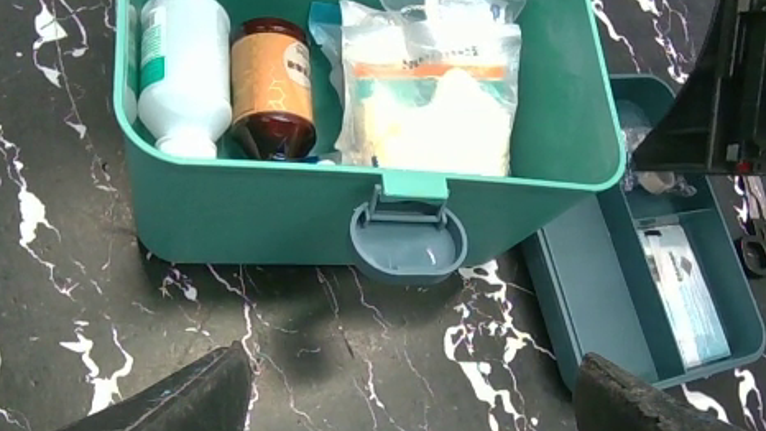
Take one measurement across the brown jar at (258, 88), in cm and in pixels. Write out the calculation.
Real size ≈ 4.1 cm
Endpoints: (230, 88), (309, 88)
Apparent size = 309 - 230 = 79 px
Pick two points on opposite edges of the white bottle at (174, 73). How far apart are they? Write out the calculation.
Real size ≈ 4.3 cm
Endpoints: (140, 73), (229, 73)
Apparent size = 229 - 140 = 89 px
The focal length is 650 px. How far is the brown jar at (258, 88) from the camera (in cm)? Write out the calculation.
Distance = focal length × real size / apparent size = 650 × 4.1 / 79 = 33.7 cm
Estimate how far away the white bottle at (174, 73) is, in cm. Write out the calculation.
Distance = focal length × real size / apparent size = 650 × 4.3 / 89 = 31.4 cm
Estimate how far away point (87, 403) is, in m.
0.30
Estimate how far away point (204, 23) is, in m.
0.33
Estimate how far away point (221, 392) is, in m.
0.13
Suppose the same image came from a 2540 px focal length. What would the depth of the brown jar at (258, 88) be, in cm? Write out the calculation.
Distance = focal length × real size / apparent size = 2540 × 4.1 / 79 = 131.8 cm
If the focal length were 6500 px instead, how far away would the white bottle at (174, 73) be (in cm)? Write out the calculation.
Distance = focal length × real size / apparent size = 6500 × 4.3 / 89 = 314.0 cm
